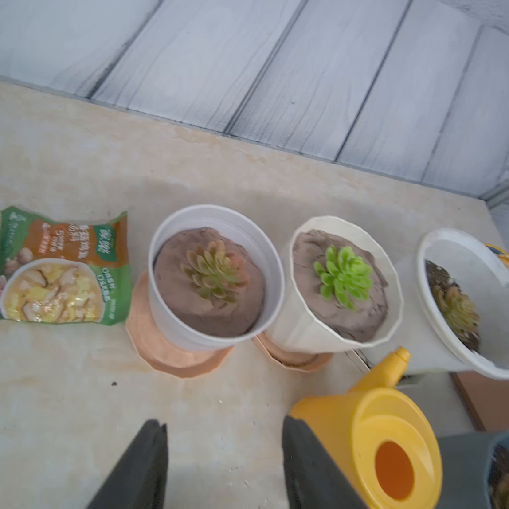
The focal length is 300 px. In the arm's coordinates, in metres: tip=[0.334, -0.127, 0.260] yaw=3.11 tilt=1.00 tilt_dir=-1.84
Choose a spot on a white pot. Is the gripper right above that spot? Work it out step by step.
White pot: pixel (219, 217)
Where the gripper would land: (135, 428)
Gap right in the picture ≈ 0.054 m
Gap up in the picture ≈ 0.181 m
Picture right, in the arm's axes = (cos(yaw), sin(yaw)) = (cos(3.11), sin(3.11)) = (-1.000, 0.032)
Picture up, in the arm's axes = (-sin(yaw), cos(yaw)) = (-0.032, -1.000)
Move = gap right × picture right + gap up × picture up = 0.054 × (-1.000, 0.032) + 0.181 × (-0.032, -1.000) = (-0.060, -0.179) m
Target = tip + move = (0.334, -0.127) + (-0.060, -0.179) = (0.274, -0.306) m
Distance to move = √((-0.060)² + (-0.179)²) = 0.189 m
Lined up (within 0.02 m)? 0.189 ≥ 0.02, so no
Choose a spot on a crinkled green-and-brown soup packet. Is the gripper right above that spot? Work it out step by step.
Crinkled green-and-brown soup packet: pixel (60, 271)
Where the gripper would land: (135, 428)
Gap right in the picture ≈ -0.100 m
Gap up in the picture ≈ 0.143 m
Picture right, in the arm's axes = (cos(yaw), sin(yaw)) = (cos(3.11), sin(3.11)) = (-1.000, 0.032)
Picture up, in the arm's axes = (-sin(yaw), cos(yaw)) = (-0.032, -1.000)
Move = gap right × picture right + gap up × picture up = -0.100 × (-1.000, 0.032) + 0.143 × (-0.032, -1.000) = (0.095, -0.146) m
Target = tip + move = (0.334, -0.127) + (0.095, -0.146) = (0.429, -0.273) m
Distance to move = √(0.095² + (-0.146)²) = 0.174 m
Lined up (within 0.02 m)? 0.174 ≥ 0.02, so no
